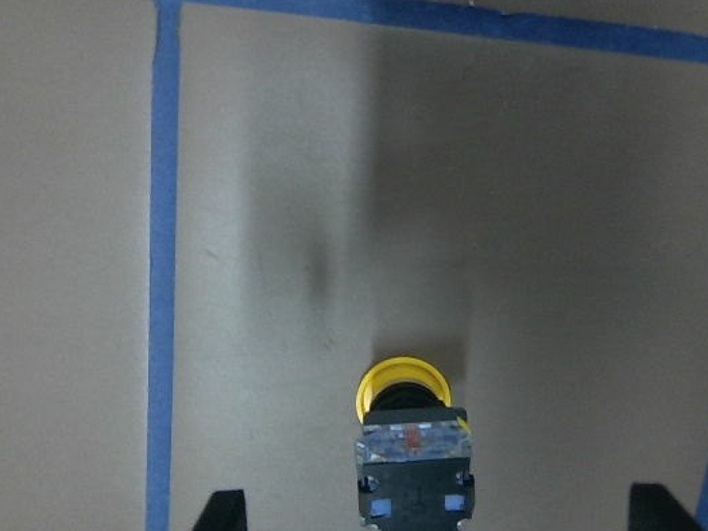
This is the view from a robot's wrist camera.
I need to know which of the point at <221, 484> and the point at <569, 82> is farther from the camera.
the point at <221, 484>
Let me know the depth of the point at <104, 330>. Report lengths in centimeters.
25.8 centimeters
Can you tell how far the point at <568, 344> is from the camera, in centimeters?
25.6 centimeters
